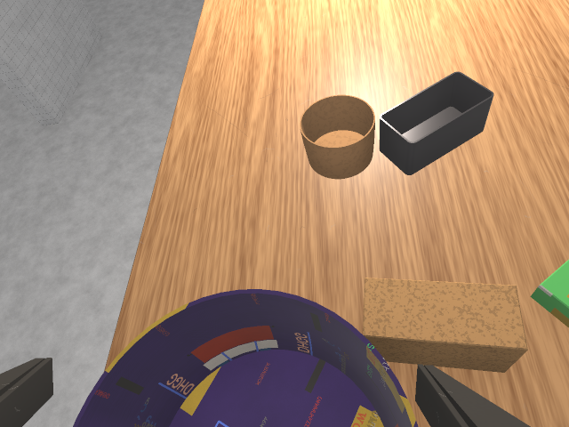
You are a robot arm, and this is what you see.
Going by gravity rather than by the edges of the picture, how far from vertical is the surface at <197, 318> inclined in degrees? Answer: 1 deg
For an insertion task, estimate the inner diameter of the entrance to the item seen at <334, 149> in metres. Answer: 0.07 metres
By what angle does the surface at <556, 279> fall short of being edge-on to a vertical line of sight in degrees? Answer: 90 deg
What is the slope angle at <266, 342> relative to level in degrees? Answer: 81 deg
